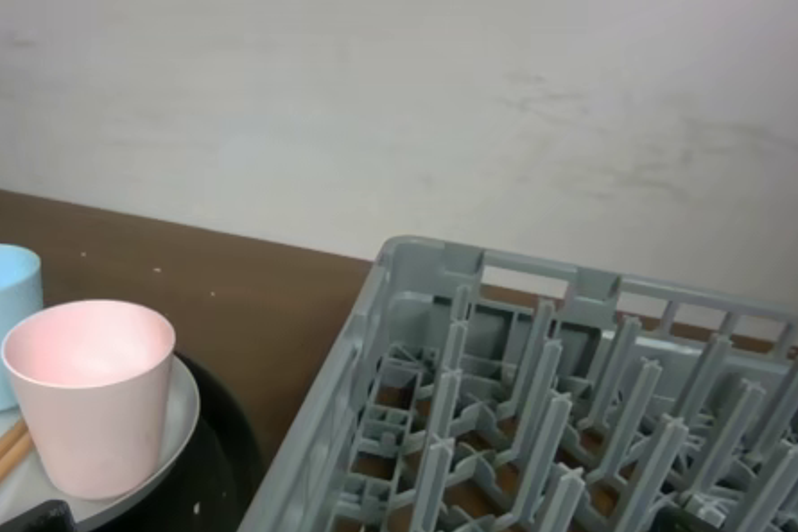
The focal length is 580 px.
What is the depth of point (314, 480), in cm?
24.2
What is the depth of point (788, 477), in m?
0.27
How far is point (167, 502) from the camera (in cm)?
30.9
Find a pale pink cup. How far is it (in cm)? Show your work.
Position in the image: (85, 351)
Edges: (74, 304), (135, 486)
Size in pixels = √((135 - 74)² + (486 - 304)²) = 192 px
True size ≈ 10.1 cm
Distance from the camera = focal length · true size / size in pixels = 580 · 10.1 / 192 = 30.5 cm
